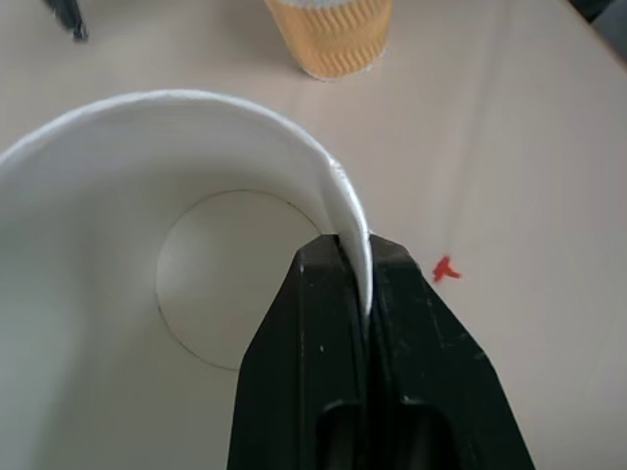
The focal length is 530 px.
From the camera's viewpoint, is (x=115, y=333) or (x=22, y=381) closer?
(x=22, y=381)

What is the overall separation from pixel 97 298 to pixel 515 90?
233mm

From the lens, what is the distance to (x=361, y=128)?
0.923 feet

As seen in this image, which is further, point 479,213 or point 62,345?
point 479,213

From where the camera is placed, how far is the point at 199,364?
0.489 ft

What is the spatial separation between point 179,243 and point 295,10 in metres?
0.138

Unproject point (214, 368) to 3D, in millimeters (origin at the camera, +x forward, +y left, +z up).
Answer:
(150, 28, -38)

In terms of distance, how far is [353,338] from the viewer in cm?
6.6

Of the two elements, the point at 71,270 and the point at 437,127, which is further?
the point at 437,127

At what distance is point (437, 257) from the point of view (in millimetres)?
256

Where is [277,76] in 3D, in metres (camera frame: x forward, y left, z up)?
(0.297, 0.020, 0.091)

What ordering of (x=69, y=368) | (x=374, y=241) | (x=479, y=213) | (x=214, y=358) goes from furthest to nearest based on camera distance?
(x=479, y=213), (x=214, y=358), (x=69, y=368), (x=374, y=241)

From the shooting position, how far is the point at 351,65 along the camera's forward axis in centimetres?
28.1

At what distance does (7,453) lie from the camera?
8.4 cm

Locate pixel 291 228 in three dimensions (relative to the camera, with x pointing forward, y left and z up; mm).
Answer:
(142, 6, 2)

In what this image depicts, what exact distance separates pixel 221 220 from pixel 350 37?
150 mm

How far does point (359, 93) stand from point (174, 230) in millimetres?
172

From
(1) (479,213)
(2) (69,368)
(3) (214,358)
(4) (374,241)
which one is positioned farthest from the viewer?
(1) (479,213)

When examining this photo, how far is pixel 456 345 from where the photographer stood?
0.066 meters

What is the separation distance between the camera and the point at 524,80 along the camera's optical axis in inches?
10.85

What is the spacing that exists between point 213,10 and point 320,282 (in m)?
0.289

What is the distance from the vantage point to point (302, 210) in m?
0.136

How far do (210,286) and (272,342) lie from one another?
87mm
